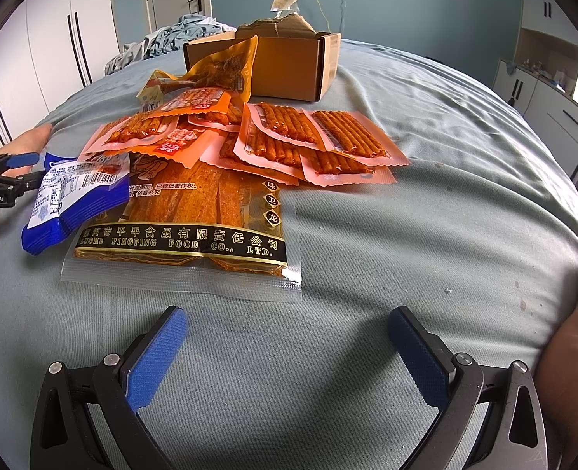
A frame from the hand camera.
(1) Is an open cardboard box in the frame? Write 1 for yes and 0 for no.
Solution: 1
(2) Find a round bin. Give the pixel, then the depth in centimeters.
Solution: not found
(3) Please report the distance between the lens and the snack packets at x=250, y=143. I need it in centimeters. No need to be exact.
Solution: 18 centimetres
